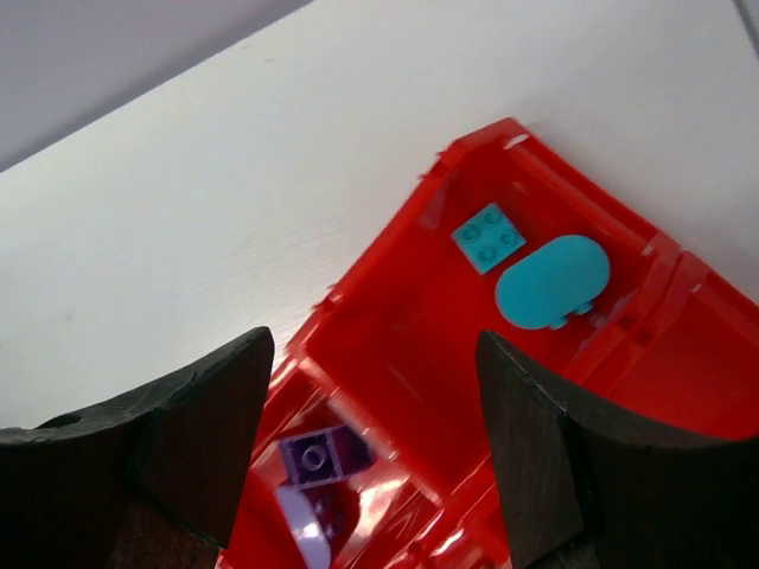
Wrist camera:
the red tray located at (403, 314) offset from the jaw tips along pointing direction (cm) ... 10
